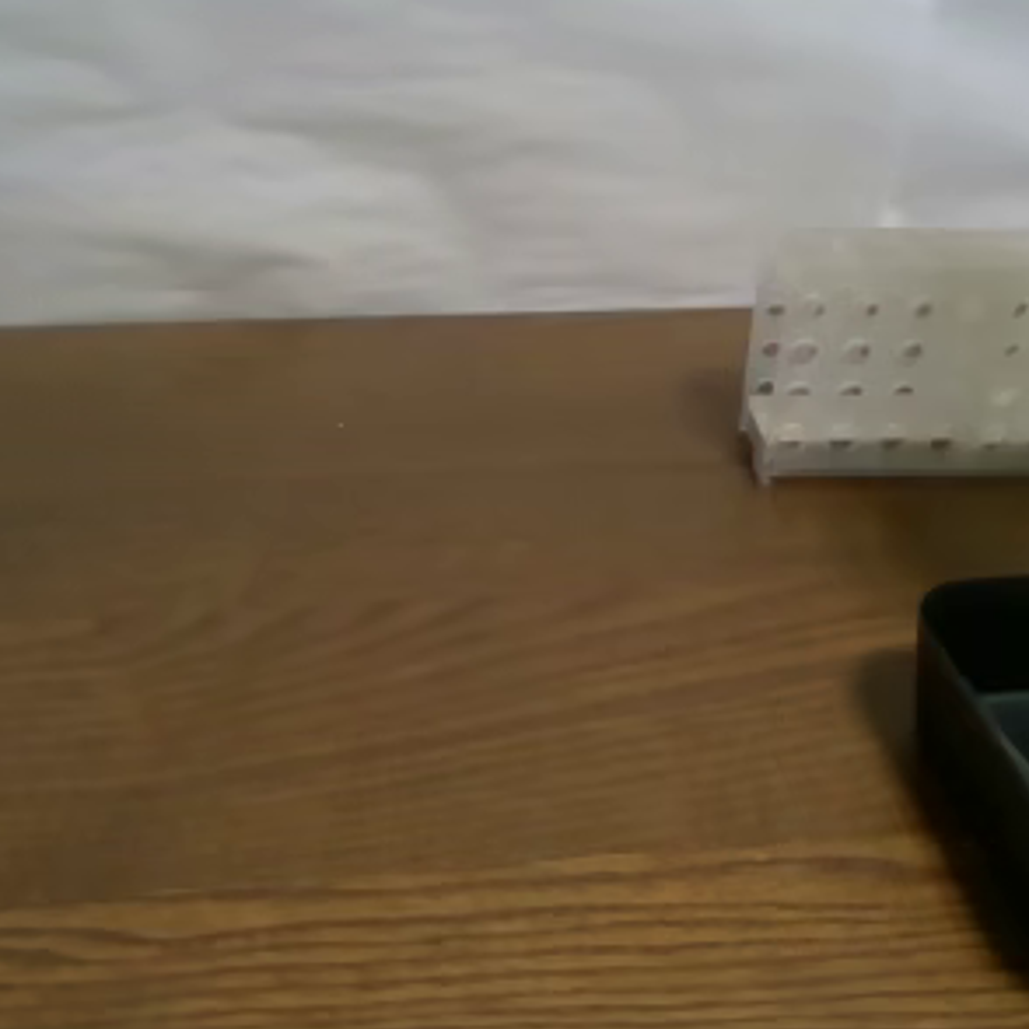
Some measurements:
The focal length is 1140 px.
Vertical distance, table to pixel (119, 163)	86 millimetres
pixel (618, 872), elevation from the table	0 millimetres
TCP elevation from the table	170 millimetres
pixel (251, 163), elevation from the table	85 millimetres
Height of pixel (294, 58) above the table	138 millimetres
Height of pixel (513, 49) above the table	142 millimetres
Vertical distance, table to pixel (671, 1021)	0 millimetres
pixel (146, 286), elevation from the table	19 millimetres
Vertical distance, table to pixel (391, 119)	107 millimetres
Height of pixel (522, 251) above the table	35 millimetres
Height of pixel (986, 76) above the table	130 millimetres
